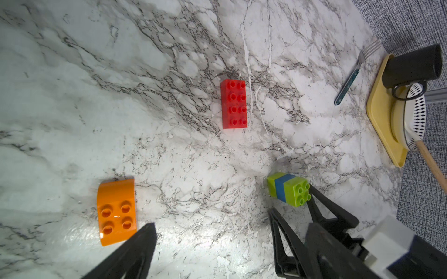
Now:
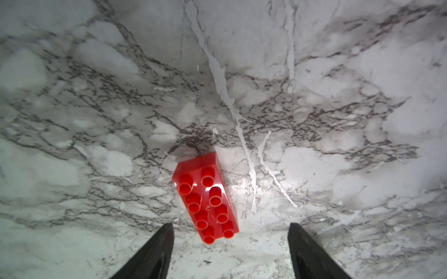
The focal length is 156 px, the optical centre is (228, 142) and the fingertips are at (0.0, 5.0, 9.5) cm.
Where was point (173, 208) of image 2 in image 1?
[208, 111]
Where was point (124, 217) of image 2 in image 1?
[176, 105]
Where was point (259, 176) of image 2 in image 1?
[254, 107]
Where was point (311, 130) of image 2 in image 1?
[275, 93]
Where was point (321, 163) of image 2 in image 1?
[278, 111]
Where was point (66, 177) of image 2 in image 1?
[156, 62]
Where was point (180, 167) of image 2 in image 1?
[226, 80]
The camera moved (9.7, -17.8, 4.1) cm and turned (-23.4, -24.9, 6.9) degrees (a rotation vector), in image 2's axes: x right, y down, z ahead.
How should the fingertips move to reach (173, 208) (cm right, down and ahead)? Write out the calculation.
In image 1: (208, 111)
Lens distortion: small
With the camera's turn undone = (208, 111) rotated by (23.4, 24.9, -6.9) degrees = (272, 29)
Parallax in y = 29 - 208 = -179 px
Pixels from centre = 29 - 142 = -113 px
Depth = (focal length · move down - pixels from centre · move ahead) / parallax = (156 · (-17.8) - (-113) · 4.1) / (-179) = (-2776.8 - (-463.3)) / (-179) = -2313.5 / (-179) = 12.9 cm
Right of the camera ≈ -4.5 cm
Down from the camera ≈ 5.2 cm
Offset = (right, down, depth) - fingertips = (-4.5, 5.2, 12.9) - (0.0, 5.0, 9.5) = (-4.5, 0.2, 3.4) cm
Is that point where the fingertips would close? no
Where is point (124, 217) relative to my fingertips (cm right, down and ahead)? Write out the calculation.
In image 1: (176, 105)
Lens distortion: small
With the camera's turn undone = (176, 105) rotated by (23.4, 24.9, -6.9) degrees = (234, 34)
Parallax in y = 34 - 217 = -183 px
Pixels from centre = 34 - 142 = -108 px
Depth = (focal length · move down - pixels from centre · move ahead) / parallax = (156 · (-17.8) - (-108) · 4.1) / (-183) = (-2776.8 - (-442.8)) / (-183) = -2334 / (-183) = 12.8 cm
Right of the camera ≈ -8.6 cm
Down from the camera ≈ 5.8 cm
Offset = (right, down, depth) - fingertips = (-8.6, 5.8, 12.8) - (0.0, 5.0, 9.5) = (-8.6, 0.8, 3.3) cm
Is that point where the fingertips would close? no
